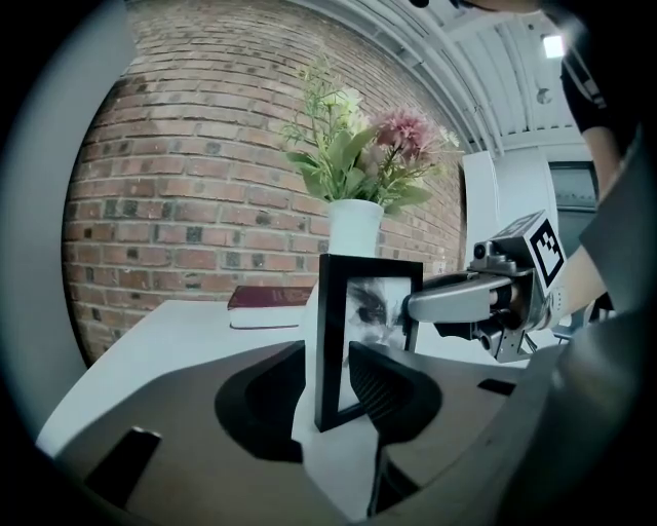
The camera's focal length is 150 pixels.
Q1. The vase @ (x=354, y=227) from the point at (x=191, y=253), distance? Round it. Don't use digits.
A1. Forty-one centimetres.

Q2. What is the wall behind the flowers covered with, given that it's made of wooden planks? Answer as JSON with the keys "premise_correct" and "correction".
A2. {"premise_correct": false, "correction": "The wall behind the flowers is made of bricks, not wooden planks."}

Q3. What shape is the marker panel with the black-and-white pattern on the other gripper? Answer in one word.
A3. Square

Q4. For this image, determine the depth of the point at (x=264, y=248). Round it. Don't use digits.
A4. Forty centimetres.

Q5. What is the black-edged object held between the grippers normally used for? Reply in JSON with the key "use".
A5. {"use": "holding and displaying a picture"}

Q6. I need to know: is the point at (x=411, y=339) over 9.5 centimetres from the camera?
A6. Yes.

